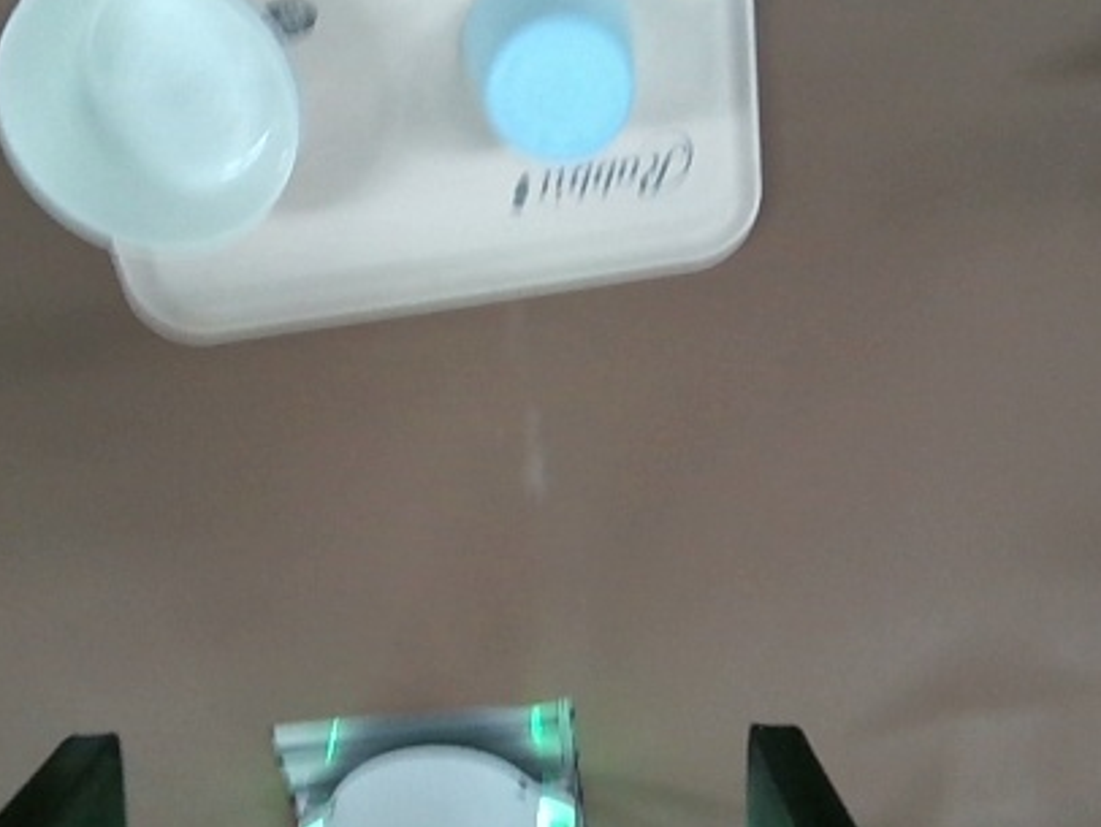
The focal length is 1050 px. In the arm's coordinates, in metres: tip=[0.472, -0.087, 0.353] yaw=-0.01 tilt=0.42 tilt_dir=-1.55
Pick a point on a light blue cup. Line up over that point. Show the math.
Light blue cup: pixel (549, 25)
Going straight down, the gripper lands at: (466, 101)
Offset right in the picture ≈ 0.034 m
Offset up in the picture ≈ 0.049 m
Picture right, in the arm's axes = (cos(yaw), sin(yaw)) = (cos(-0.01), sin(-0.01)) = (1.000, -0.010)
Picture up, in the arm's axes = (-sin(yaw), cos(yaw)) = (0.010, 1.000)
Move = offset right · picture right + offset up · picture up = 0.034 · (1.000, -0.010) + 0.049 · (0.010, 1.000) = (0.034, 0.049) m
Target = tip + move = (0.472, -0.087) + (0.034, 0.049) = (0.506, -0.038) m
Distance to move = √(0.034² + 0.049²) = 0.060 m
Lined up before moving (within 0.02 m)? 0.060 ≥ 0.02, so no
